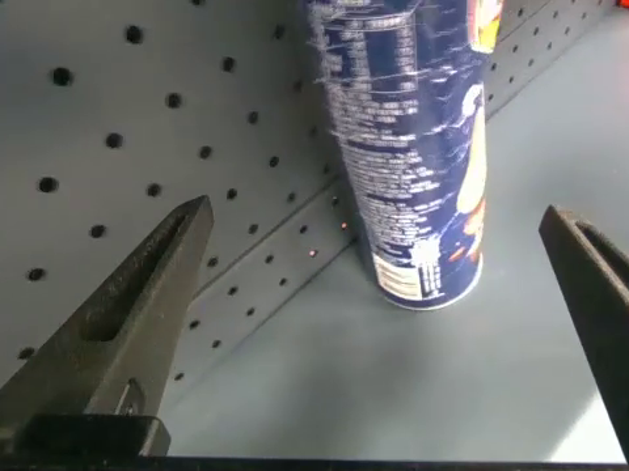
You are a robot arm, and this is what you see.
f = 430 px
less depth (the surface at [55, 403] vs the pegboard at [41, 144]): surface at [55, 403]
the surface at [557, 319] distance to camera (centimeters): 22.1
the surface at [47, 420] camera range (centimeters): 6.5
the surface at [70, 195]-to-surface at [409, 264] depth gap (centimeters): 5.7
